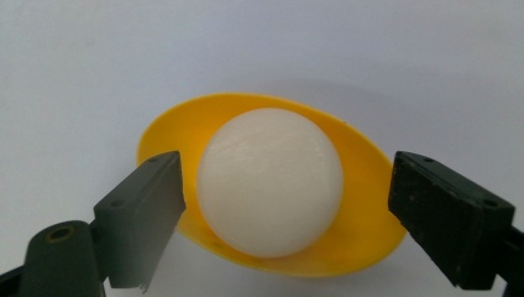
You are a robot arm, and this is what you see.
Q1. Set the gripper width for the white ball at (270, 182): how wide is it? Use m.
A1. 0.063 m.

